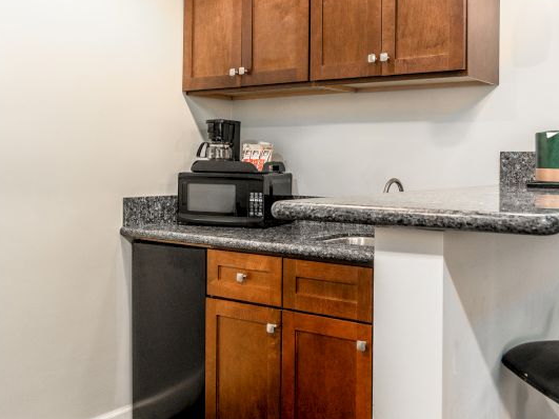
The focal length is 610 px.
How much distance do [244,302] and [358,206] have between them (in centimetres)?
128

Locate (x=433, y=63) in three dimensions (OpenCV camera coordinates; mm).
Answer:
(593, -561, 2239)

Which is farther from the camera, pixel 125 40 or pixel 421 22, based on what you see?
pixel 125 40

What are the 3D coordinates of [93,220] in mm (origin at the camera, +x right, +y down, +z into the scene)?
(-768, 36, 2733)

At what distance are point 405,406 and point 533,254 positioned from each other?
57 centimetres

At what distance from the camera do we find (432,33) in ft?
7.34

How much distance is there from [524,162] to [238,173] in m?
1.23

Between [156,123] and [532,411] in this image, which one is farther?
[156,123]

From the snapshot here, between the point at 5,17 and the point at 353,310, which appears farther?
the point at 5,17

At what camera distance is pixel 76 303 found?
270cm

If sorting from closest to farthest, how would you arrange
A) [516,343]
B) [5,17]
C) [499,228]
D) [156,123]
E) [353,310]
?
[499,228] < [516,343] < [353,310] < [5,17] < [156,123]

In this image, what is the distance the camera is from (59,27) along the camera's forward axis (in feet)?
8.39

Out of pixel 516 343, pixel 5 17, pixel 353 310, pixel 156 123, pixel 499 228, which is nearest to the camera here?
pixel 499 228

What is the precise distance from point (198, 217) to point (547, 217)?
2021mm

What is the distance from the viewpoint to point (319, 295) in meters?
2.10

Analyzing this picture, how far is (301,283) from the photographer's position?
7.05 ft

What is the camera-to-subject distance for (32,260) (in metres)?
2.55

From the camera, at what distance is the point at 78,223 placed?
2.68 meters

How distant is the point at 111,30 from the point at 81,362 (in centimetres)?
142

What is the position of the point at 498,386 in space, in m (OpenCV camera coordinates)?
(0.51, 0.41, 1.39)

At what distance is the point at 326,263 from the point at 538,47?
122 centimetres

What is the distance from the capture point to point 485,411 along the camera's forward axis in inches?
52.6

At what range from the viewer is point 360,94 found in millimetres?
2874
